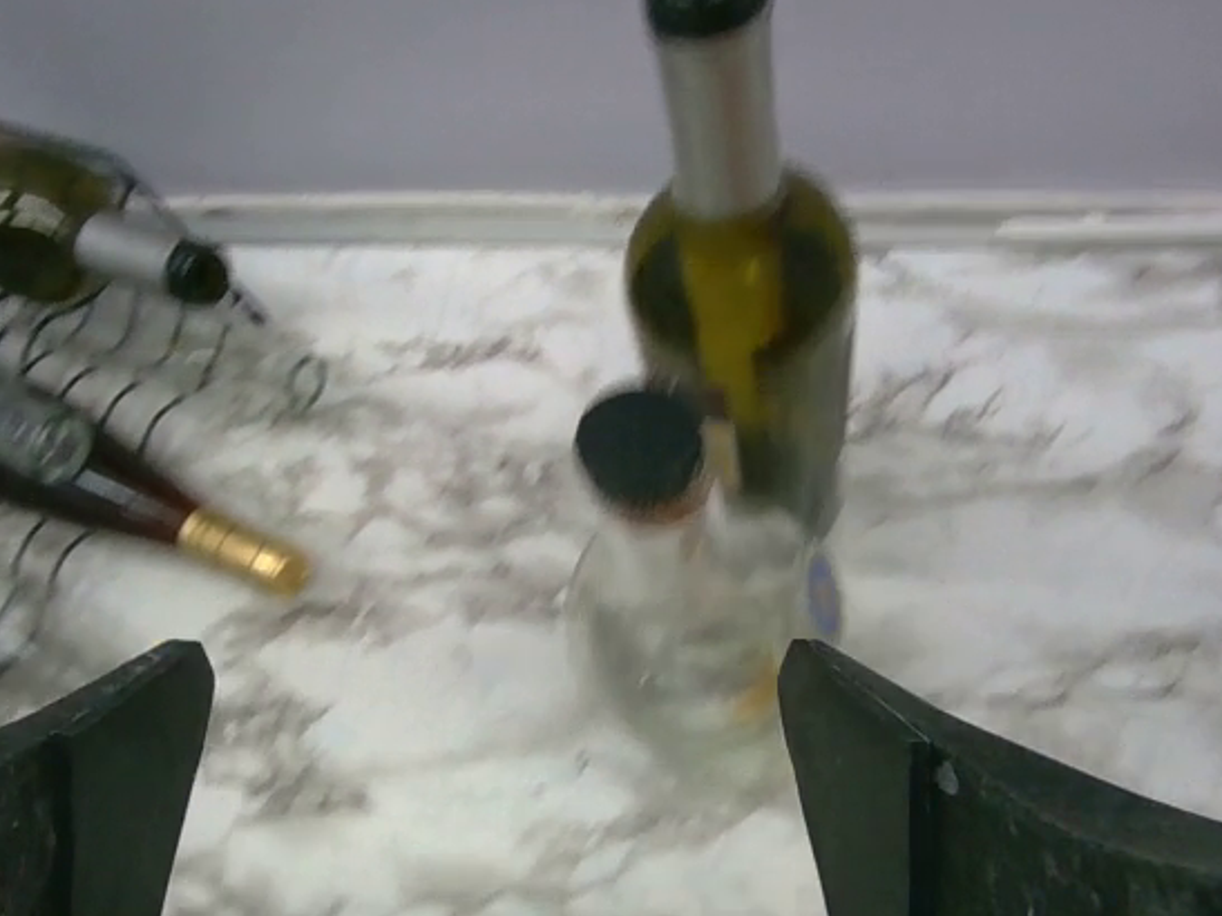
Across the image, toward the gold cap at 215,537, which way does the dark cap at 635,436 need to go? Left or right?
Left
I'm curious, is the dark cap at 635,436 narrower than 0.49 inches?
No
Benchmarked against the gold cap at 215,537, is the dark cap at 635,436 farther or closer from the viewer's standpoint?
Closer
